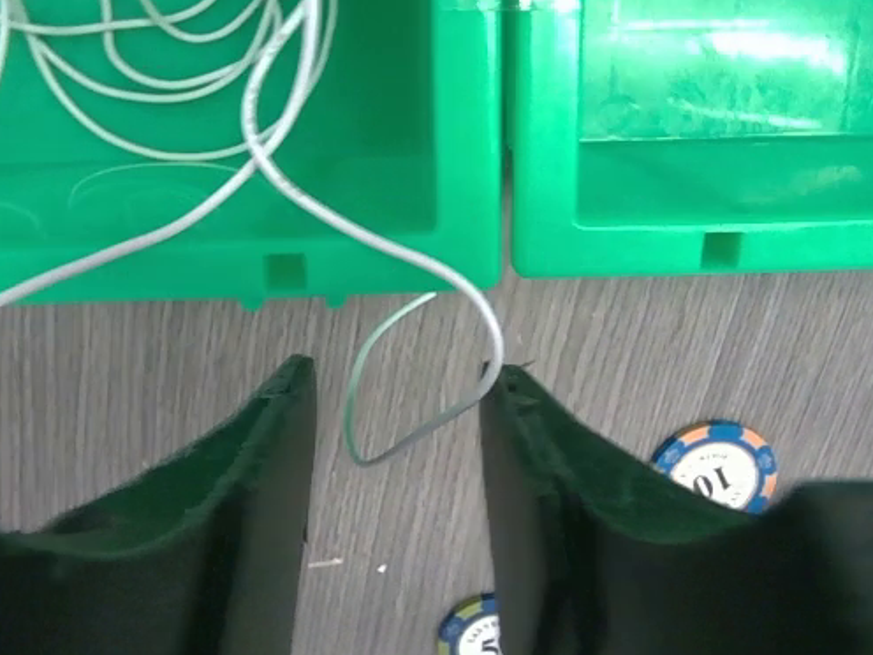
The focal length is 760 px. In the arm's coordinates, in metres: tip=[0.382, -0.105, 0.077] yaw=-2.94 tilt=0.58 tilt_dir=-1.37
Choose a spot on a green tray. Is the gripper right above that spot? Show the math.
Green tray: at (842, 46)
Going straight down, the gripper lands at: (409, 283)
Error right in the image ≈ 0.109 m
Error up in the image ≈ 0.063 m
Image right, in the arm's axes = (cos(yaw), sin(yaw)) = (cos(-2.94), sin(-2.94)) = (-0.980, -0.200)
Image up, in the arm's axes = (-sin(yaw), cos(yaw)) = (0.200, -0.980)
Move = error right × image right + error up × image up = 0.109 × (-0.980, -0.200) + 0.063 × (0.200, -0.980) = (-0.094, -0.084) m
Target = tip + move = (0.382, -0.105) + (-0.094, -0.084) = (0.288, -0.189) m
Length of the move = √((-0.094)² + (-0.084)²) = 0.126 m
Lined up (within 0.02 m)? 0.126 ≥ 0.02, so no
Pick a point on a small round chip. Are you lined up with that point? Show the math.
Small round chip: at (717, 456)
Going straight down, the gripper lands at: (409, 283)
Error right in the image ≈ 0.093 m
Error up in the image ≈ -0.056 m
Image right, in the arm's axes = (cos(yaw), sin(yaw)) = (cos(-2.94), sin(-2.94)) = (-0.980, -0.200)
Image up, in the arm's axes = (-sin(yaw), cos(yaw)) = (0.200, -0.980)
Move = error right × image right + error up × image up = 0.093 × (-0.980, -0.200) + (-0.056) × (0.200, -0.980) = (-0.102, 0.036) m
Target = tip + move = (0.382, -0.105) + (-0.102, 0.036) = (0.280, -0.069) m
Length of the move = √((-0.102)² + 0.036²) = 0.108 m
Lined up (within 0.02 m)? 0.108 ≥ 0.02, so no
